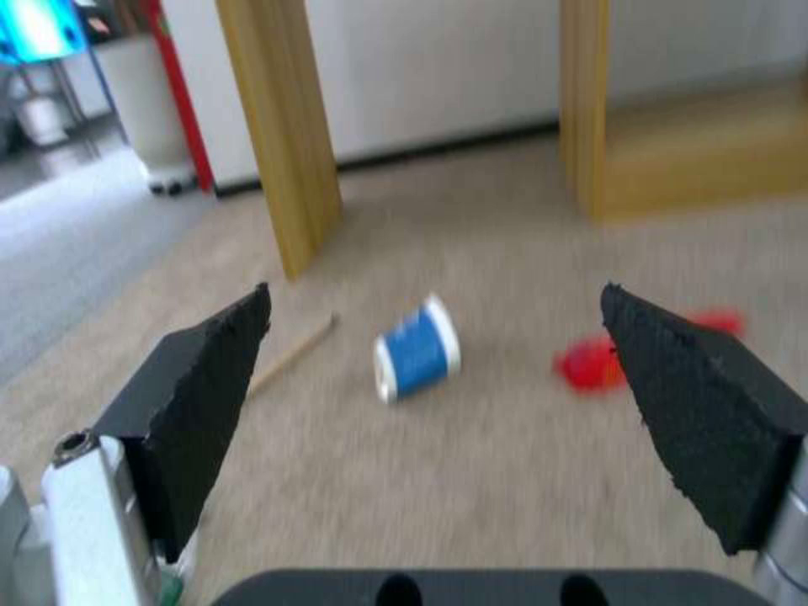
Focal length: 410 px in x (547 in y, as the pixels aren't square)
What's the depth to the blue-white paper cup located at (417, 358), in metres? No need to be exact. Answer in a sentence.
The camera is separated from the blue-white paper cup located at (417, 358) by 0.57 m.
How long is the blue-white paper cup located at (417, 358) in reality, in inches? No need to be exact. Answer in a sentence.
Tip to tip, the blue-white paper cup located at (417, 358) measures about 5 in.
